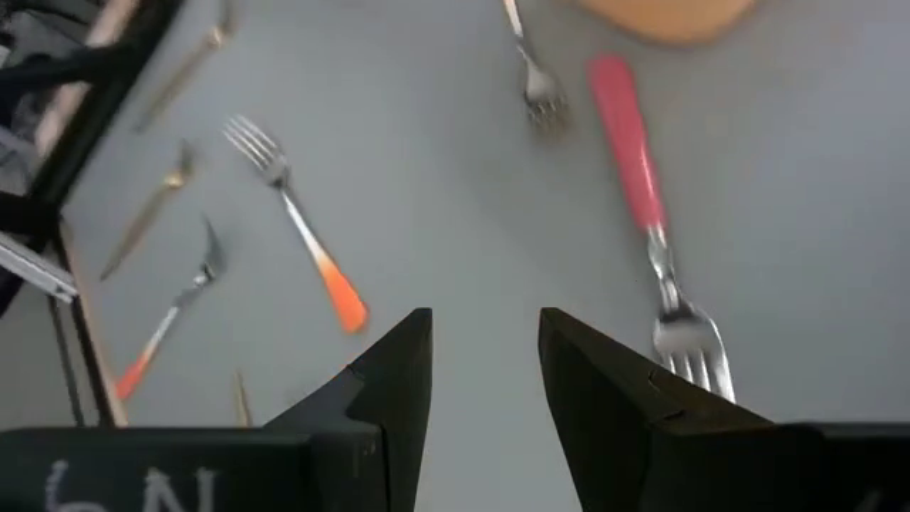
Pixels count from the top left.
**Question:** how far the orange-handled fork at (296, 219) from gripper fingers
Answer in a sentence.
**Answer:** From the fingertips, the distance to the orange-handled fork at (296, 219) comes to 259 mm.

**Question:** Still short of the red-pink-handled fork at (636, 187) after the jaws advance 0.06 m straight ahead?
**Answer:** Yes.

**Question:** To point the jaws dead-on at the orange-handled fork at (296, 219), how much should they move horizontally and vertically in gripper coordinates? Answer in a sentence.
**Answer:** To line the gripper up with the orange-handled fork at (296, 219) in its own frame, it should move 125 mm to the left and 36 mm down.

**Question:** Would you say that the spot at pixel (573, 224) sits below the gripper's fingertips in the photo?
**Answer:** No.

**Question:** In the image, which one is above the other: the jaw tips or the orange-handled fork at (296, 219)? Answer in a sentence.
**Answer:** In the image, the orange-handled fork at (296, 219) is above the jaw tips.

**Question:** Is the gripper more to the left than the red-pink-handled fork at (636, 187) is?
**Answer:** Yes.

